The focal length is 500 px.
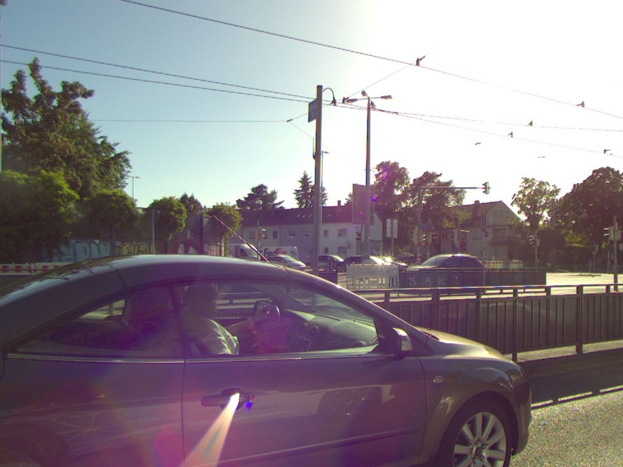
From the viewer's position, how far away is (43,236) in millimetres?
20844

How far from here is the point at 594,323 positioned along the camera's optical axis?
7.44m

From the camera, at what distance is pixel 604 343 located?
742 cm

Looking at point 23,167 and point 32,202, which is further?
point 23,167

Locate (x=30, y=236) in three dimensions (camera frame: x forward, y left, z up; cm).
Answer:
(2056, 1130, -11)

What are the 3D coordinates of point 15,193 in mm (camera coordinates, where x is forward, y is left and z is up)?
(20620, 11902, 1514)

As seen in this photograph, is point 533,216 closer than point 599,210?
No

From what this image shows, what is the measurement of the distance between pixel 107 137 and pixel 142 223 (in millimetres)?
31641

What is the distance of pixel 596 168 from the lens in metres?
66.9

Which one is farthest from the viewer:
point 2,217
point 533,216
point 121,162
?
point 533,216

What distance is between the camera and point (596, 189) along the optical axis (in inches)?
2558

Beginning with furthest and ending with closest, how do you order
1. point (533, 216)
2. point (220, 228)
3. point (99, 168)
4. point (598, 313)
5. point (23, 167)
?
point (533, 216) → point (99, 168) → point (220, 228) → point (23, 167) → point (598, 313)

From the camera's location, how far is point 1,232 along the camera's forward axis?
2015 centimetres

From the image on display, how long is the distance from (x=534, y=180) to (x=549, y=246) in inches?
512

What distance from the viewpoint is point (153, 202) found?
2454 cm

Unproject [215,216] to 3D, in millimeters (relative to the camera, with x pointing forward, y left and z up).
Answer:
(29897, 5715, 935)

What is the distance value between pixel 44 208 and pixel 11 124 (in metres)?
6.00

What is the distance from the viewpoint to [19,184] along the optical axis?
2009 cm

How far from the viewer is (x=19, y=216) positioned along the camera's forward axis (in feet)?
67.2

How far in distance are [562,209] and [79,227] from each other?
66454mm

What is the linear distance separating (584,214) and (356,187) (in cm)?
4487

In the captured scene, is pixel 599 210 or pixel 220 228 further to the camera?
pixel 599 210

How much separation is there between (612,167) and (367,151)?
49335mm
